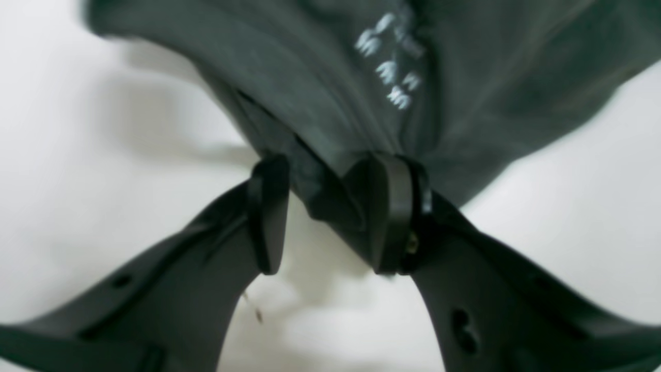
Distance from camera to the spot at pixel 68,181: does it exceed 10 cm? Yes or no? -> yes
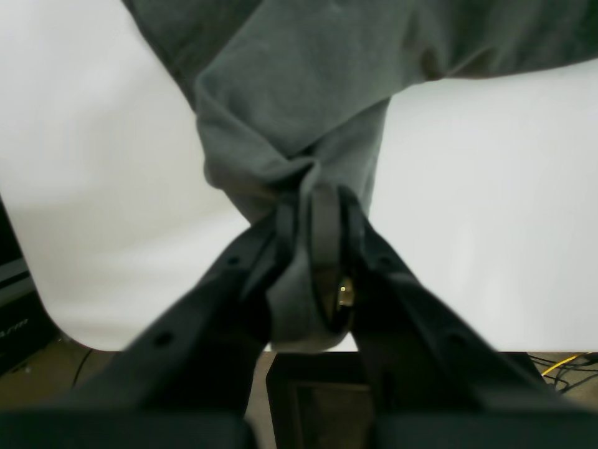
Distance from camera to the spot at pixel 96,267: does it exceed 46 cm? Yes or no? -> no
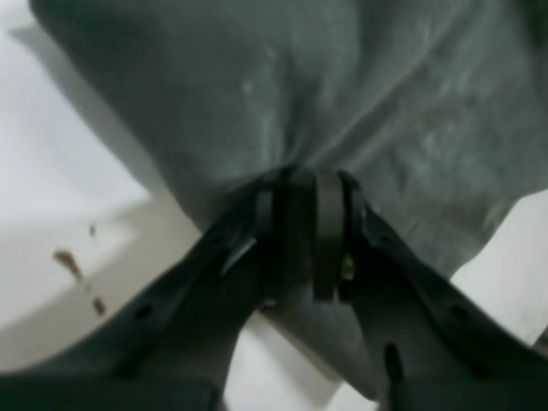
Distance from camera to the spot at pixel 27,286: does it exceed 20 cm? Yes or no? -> no
